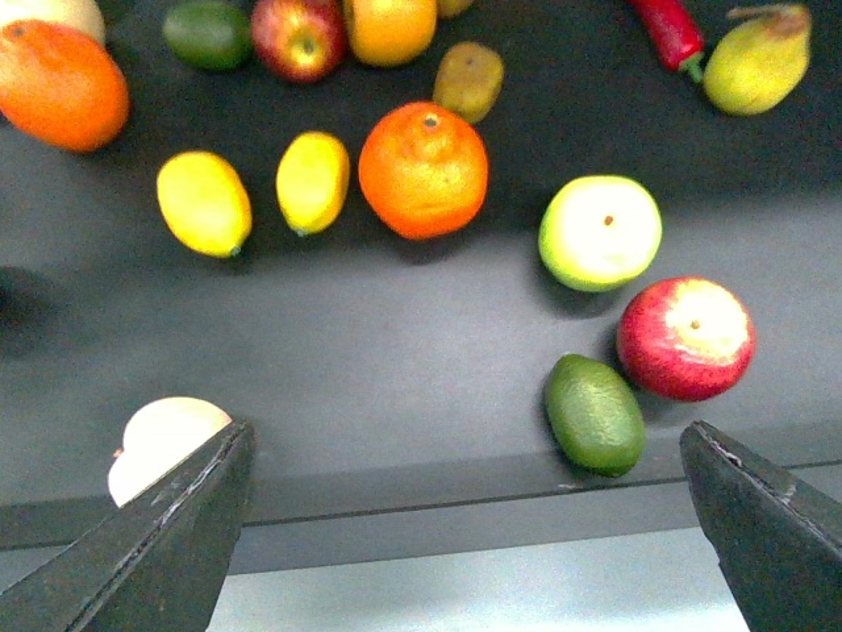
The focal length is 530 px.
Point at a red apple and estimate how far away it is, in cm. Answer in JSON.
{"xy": [686, 337], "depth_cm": 33.6}
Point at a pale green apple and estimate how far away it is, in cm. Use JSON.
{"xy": [600, 232], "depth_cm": 36.2}
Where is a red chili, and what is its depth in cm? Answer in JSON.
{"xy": [671, 29], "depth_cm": 47.0}
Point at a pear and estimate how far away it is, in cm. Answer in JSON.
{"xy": [757, 59], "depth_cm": 41.6}
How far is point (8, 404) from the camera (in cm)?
40.0
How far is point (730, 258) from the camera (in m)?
0.416
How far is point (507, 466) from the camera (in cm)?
37.3
